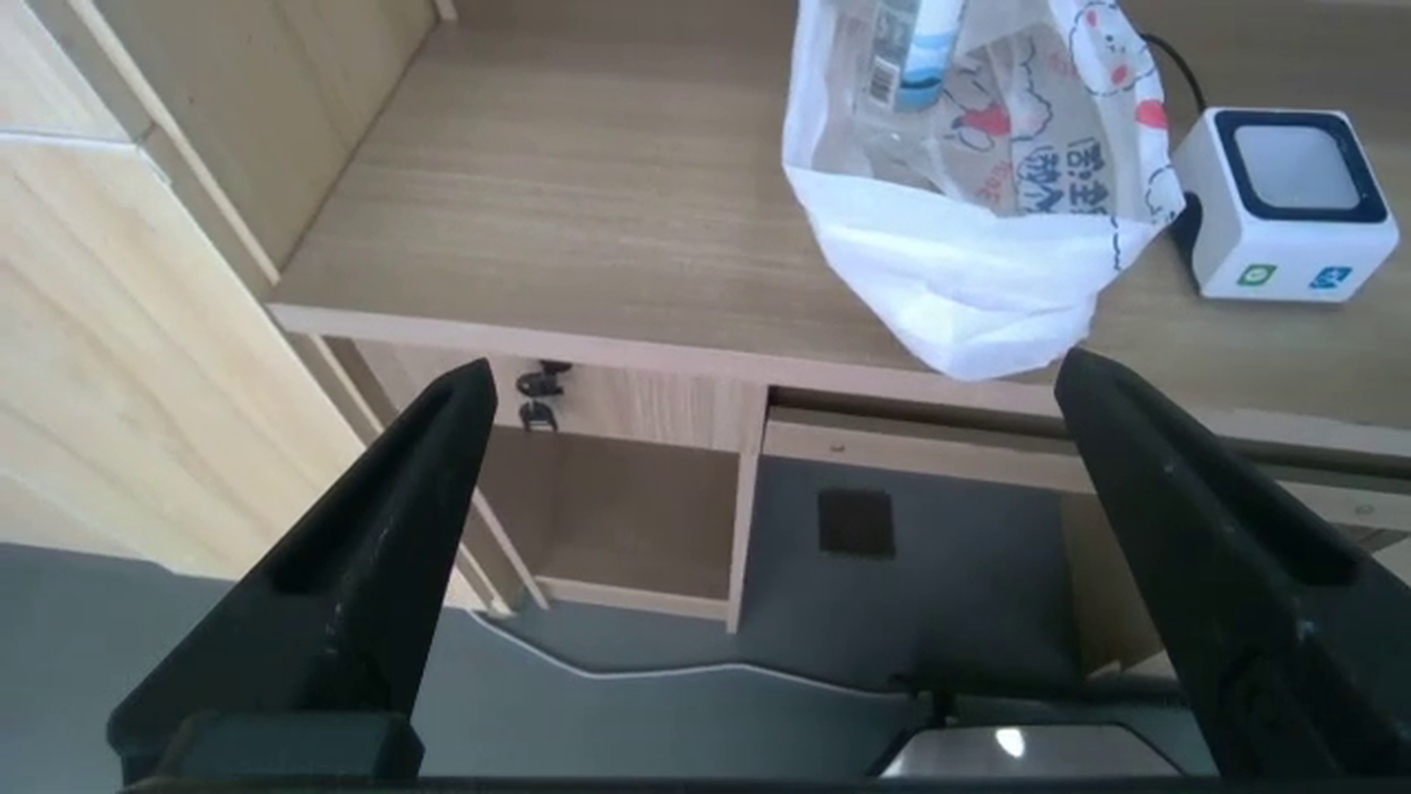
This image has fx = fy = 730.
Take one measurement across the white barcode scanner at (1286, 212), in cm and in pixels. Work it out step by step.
Physical size ≈ 12.1 cm
Endpoints: (1286, 111), (1286, 301)
Size in the image = 301 - 111 = 190 px
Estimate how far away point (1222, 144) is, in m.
0.447
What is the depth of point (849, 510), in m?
1.147
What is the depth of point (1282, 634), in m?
0.077
